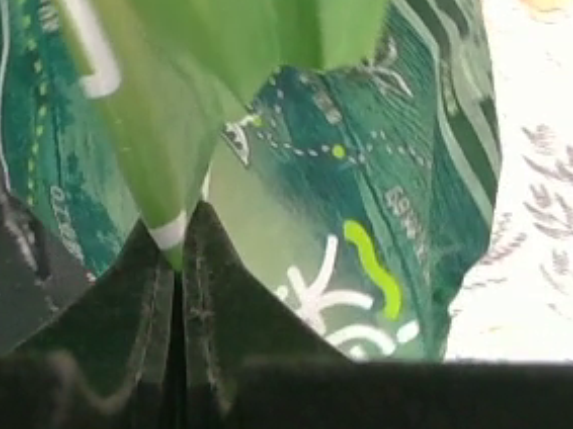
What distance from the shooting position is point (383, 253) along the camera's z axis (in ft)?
0.577

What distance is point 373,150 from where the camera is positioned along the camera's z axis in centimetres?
16.9

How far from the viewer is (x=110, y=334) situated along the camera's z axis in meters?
0.085

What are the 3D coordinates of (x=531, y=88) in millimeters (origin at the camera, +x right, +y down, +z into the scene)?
(83, -44, 281)

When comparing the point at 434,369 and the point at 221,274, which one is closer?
the point at 434,369

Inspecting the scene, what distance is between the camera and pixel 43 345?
0.083 meters

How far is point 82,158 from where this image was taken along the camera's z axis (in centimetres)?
15.8

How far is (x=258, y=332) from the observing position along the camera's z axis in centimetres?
8.8

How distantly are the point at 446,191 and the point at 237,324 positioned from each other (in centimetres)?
10.6

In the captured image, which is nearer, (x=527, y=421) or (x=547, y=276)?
(x=527, y=421)

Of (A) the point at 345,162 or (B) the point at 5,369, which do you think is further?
(A) the point at 345,162

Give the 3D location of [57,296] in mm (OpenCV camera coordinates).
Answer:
(-101, 36, 349)

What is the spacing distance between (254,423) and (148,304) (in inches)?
2.36

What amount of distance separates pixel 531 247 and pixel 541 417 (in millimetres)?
284

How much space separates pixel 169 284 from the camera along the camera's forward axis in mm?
103

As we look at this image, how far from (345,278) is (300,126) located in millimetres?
35

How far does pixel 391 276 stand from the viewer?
7.02 inches

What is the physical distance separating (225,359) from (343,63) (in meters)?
0.091

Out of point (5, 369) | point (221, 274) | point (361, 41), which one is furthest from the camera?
point (361, 41)

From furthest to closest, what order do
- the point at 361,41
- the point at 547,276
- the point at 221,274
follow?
the point at 547,276 > the point at 361,41 > the point at 221,274

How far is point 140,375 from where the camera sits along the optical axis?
0.074 metres

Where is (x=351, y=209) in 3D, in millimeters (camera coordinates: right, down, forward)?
(13, -1, 170)

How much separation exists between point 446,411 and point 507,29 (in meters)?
0.257
